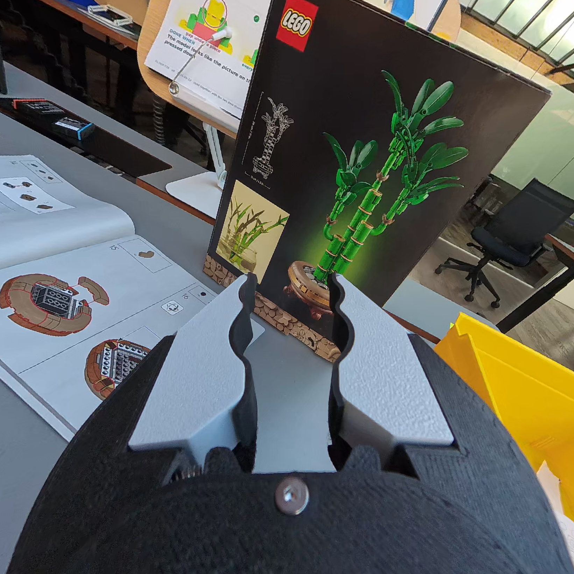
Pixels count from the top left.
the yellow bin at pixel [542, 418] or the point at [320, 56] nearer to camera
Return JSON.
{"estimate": "point at [320, 56]"}
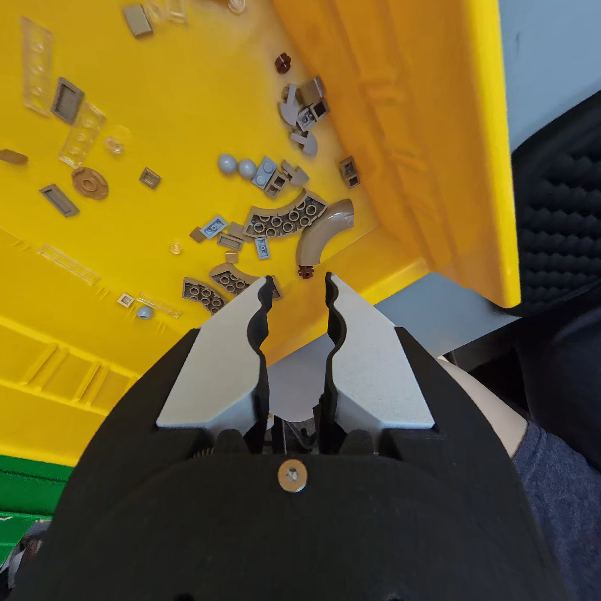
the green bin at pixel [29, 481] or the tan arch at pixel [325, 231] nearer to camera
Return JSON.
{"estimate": "tan arch"}
